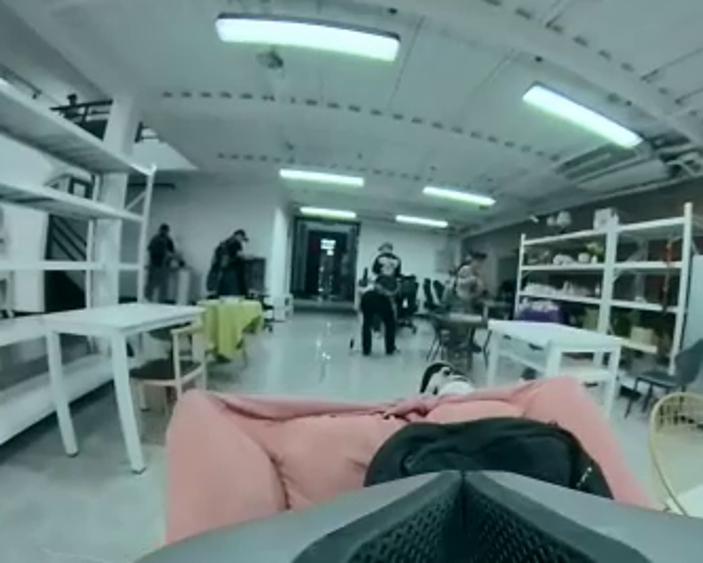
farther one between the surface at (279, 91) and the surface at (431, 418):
The surface at (279, 91).
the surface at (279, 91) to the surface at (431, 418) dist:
13 feet.
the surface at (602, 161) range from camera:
9 feet.
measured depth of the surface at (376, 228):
20 feet.
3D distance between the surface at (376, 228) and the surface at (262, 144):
8 feet.
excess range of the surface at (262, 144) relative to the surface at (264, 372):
5 feet.
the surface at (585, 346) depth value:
5 feet.
